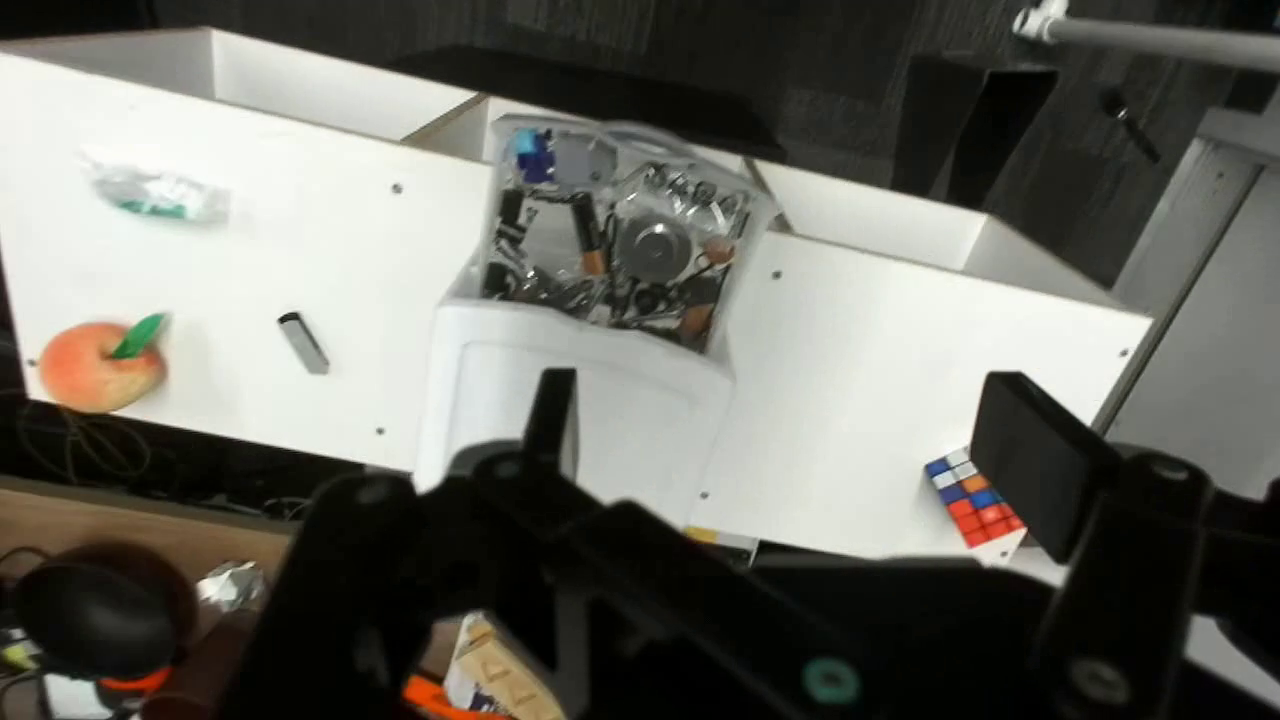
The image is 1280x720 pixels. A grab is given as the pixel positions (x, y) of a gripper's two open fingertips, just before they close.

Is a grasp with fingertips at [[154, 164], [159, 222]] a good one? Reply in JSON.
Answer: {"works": true}

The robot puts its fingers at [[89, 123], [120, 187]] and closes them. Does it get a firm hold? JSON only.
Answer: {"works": false, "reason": "finger_hits_object"}

